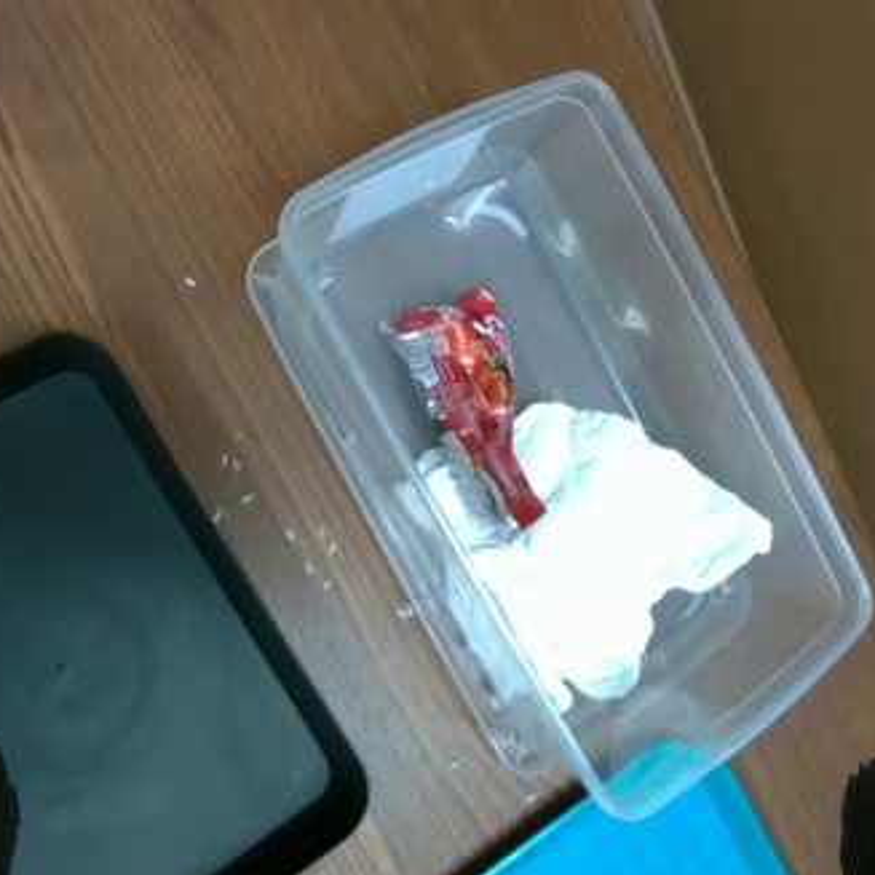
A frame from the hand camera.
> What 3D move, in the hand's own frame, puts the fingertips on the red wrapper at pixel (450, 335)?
right by 0.8cm, then down by 6.4cm, then forward by 38.7cm
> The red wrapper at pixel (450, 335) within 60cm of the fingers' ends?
yes
